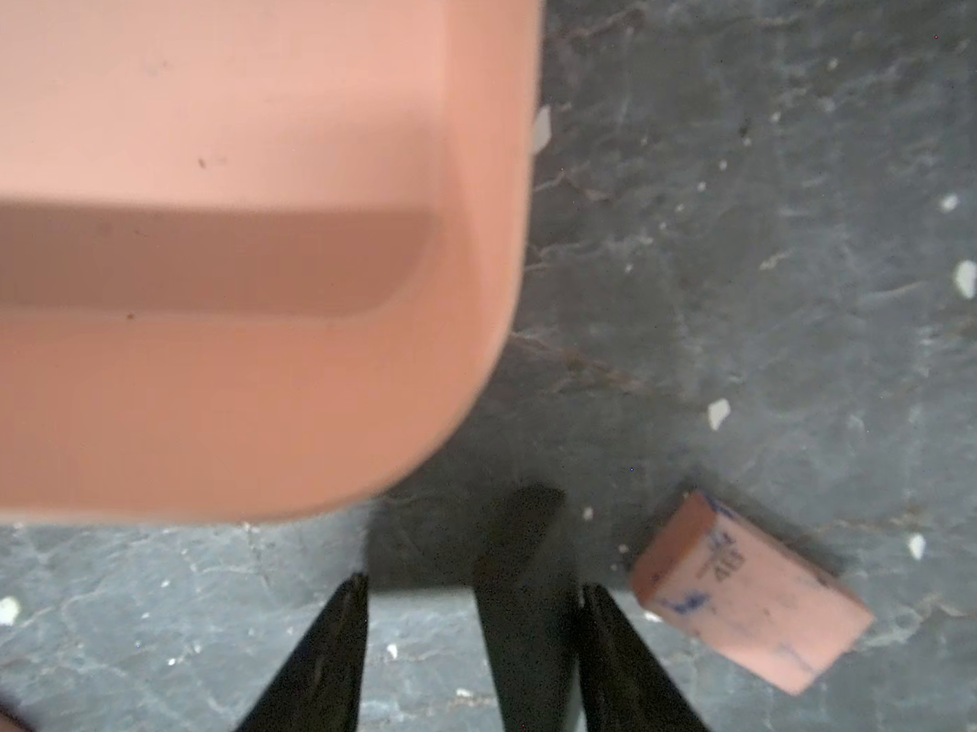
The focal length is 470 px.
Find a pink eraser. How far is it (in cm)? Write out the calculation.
Position in the image: (716, 575)
Edge pixels: (656, 537), (837, 657)
Span in the image = √((837 − 656)² + (657 − 537)²) = 217 px
True span ≈ 4.7 cm
Depth = focal length × true span ÷ span in the image = 470 × 4.7 ÷ 217 = 10.2 cm
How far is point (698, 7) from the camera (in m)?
0.074
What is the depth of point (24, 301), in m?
0.081
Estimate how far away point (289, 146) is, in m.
0.076
